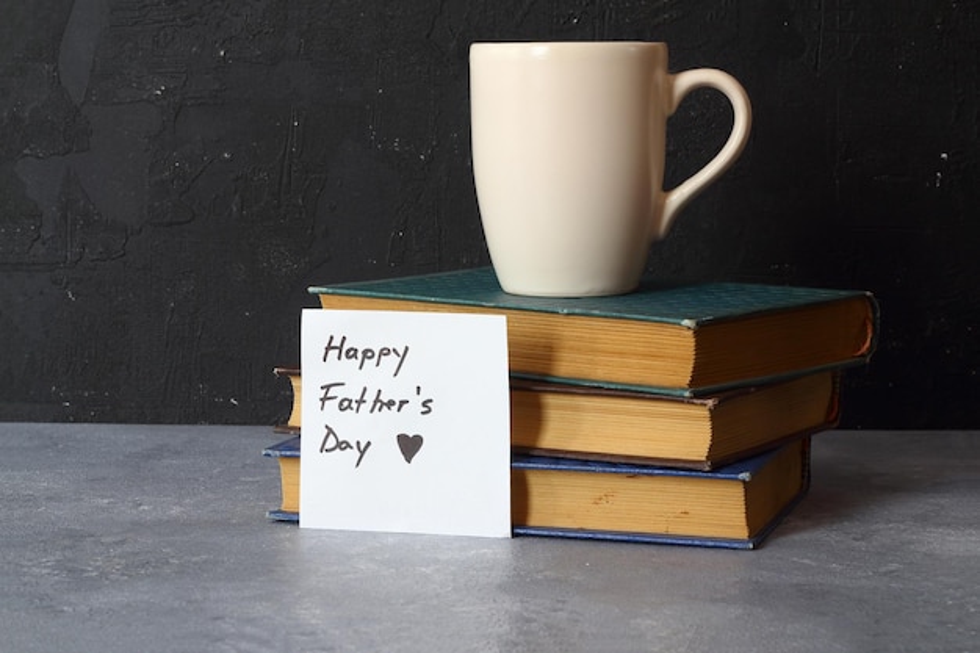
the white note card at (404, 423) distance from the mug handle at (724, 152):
0.18m.
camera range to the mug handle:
0.96m.
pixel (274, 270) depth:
1.19m.
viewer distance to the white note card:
0.92m.
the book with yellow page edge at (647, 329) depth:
0.90m.
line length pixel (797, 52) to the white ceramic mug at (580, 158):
0.26m.
